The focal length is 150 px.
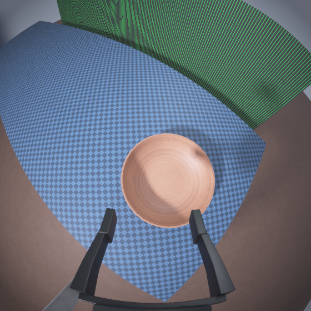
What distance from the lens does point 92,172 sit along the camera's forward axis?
0.301m

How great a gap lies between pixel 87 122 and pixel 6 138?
177.5 cm

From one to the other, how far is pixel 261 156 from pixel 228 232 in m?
1.056

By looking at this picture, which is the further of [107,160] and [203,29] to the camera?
[203,29]

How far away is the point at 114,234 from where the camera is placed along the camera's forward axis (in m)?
0.267

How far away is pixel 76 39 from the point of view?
1.512 feet

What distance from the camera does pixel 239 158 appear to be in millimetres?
355

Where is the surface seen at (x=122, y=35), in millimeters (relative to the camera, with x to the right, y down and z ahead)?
(-195, -709, 652)

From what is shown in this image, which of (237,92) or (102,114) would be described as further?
(237,92)

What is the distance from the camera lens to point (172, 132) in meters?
0.354

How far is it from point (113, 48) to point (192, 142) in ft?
1.545

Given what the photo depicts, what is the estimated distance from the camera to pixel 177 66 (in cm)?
63.5

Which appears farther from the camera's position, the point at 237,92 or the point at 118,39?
the point at 118,39

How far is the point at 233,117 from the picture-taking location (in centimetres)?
39.7

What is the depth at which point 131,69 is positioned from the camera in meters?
0.410

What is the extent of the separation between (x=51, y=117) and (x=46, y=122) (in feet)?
0.080

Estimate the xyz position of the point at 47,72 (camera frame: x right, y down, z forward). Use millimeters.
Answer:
(-399, -305, 381)
